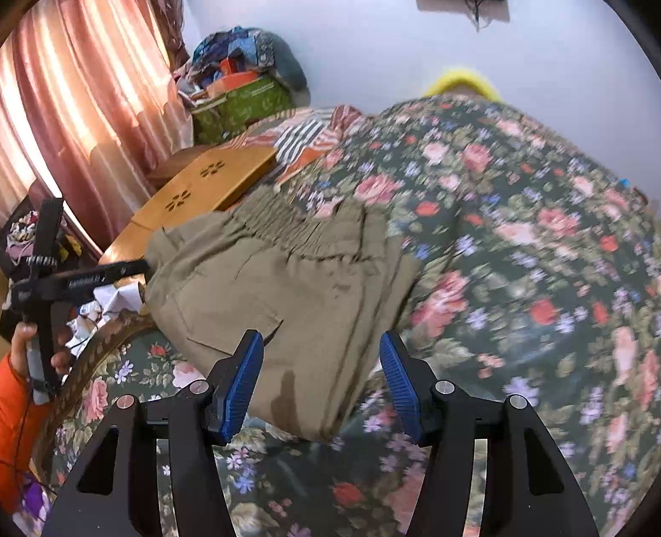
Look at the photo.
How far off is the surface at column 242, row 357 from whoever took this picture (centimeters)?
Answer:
Looks like 9.3cm.
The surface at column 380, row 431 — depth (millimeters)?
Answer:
That's 156mm.
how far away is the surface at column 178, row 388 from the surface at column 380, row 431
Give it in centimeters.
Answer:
Looks like 18.6cm.
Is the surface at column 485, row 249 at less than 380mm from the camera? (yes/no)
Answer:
yes
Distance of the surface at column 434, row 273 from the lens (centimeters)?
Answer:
22.9cm from the camera.
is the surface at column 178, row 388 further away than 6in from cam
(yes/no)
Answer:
yes
